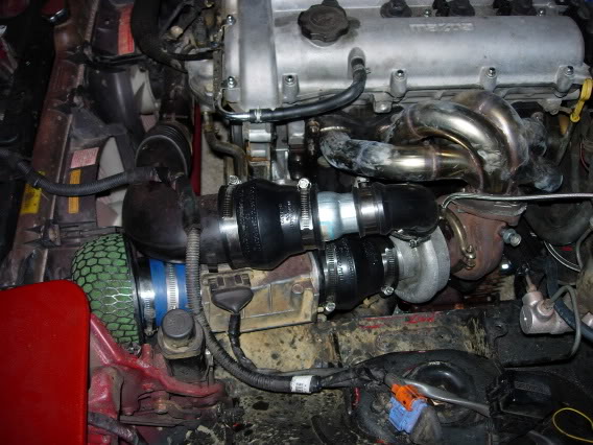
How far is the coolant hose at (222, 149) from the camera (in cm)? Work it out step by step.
Endpoints: (203, 122), (247, 173)
Real span: about 9.9 cm
Span in the image = sqrt((247 - 203)^2 + (173 - 122)^2) = 67 px
Focal length: about 650 px
Depth = focal length * real span / span in the image = 650 * 9.9 / 67 = 96.0 cm
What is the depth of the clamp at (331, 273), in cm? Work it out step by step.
Endpoints: (330, 243), (330, 312)
Real span: about 8.8 cm
Span in the image = 312 - 243 = 69 px
Depth = focal length * real span / span in the image = 650 * 8.8 / 69 = 82.9 cm
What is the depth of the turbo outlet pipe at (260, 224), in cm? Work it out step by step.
Endpoints: (122, 222), (437, 222)
Real span: about 36.7 cm
Span in the image = 437 - 122 = 315 px
Depth = focal length * real span / span in the image = 650 * 36.7 / 315 = 75.7 cm
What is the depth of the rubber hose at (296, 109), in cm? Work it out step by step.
Endpoints: (226, 120), (367, 72)
Real span: about 19.8 cm
Span in the image = sqrt((367 - 226)^2 + (120 - 72)^2) = 149 px
Depth = focal length * real span / span in the image = 650 * 19.8 / 149 = 86.4 cm
